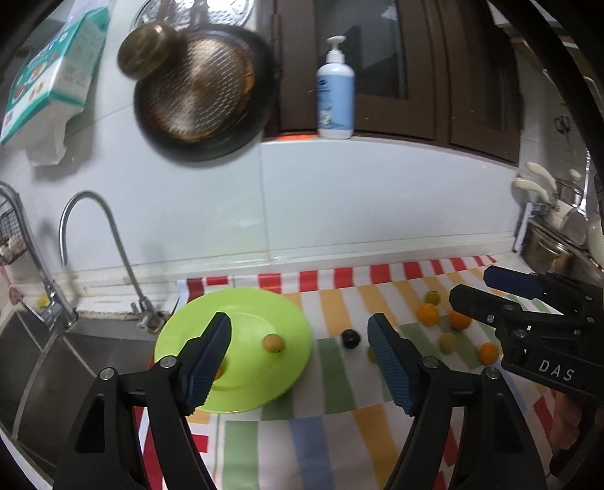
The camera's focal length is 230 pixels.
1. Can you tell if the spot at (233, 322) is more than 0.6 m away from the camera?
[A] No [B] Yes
A
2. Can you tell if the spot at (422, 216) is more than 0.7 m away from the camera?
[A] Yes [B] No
B
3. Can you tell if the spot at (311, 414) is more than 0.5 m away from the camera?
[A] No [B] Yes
A
